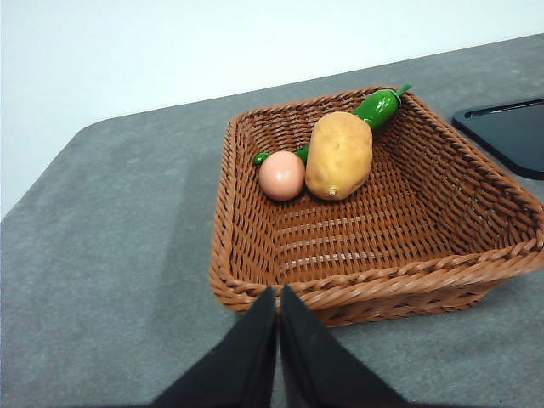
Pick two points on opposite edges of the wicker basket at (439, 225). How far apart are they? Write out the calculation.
Real size ~ 19.1 cm
Opposite edges: (215, 224), (519, 185)
Size in the image = sqrt((519 - 215)**2 + (224 - 185)**2) = 306 px
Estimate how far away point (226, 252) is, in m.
0.232
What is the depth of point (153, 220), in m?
0.390
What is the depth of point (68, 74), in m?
0.646
